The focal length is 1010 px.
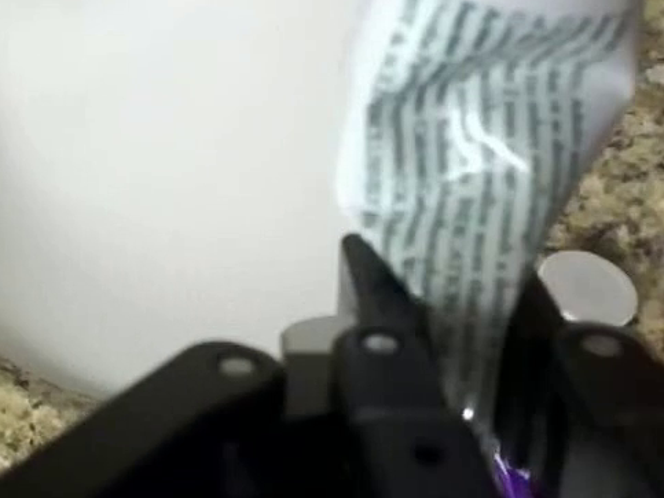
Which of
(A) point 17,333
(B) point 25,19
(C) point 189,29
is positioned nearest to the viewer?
(C) point 189,29

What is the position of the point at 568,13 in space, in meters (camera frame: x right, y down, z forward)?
(0.030, -0.030, 0.128)

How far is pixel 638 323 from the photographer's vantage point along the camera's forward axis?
35.6cm

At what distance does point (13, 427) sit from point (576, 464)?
1.305 ft

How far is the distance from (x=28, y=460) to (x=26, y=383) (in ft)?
1.279

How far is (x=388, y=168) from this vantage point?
14.4 centimetres

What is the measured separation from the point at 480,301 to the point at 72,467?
68 millimetres

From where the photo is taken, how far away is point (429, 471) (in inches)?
3.85

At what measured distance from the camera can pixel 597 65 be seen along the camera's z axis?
13.4 cm

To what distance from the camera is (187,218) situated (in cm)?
41.2

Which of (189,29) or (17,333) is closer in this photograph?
(189,29)

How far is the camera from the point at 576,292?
1.090ft

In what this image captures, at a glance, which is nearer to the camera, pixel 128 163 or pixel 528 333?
pixel 528 333

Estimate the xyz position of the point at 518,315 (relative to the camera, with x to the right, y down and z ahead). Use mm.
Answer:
(27, 10, 150)

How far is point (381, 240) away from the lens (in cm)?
14.8

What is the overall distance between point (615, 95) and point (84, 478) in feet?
0.277

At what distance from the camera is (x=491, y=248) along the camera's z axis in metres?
0.145

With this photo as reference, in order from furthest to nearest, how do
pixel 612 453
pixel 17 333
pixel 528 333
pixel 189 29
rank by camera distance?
pixel 17 333, pixel 189 29, pixel 528 333, pixel 612 453

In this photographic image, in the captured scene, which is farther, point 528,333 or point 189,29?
point 189,29

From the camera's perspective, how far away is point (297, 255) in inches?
15.67

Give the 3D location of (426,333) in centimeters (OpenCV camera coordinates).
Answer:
(1.3, 1.2, 14.7)

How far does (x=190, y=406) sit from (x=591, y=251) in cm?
26.1

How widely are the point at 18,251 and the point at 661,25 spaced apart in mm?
289
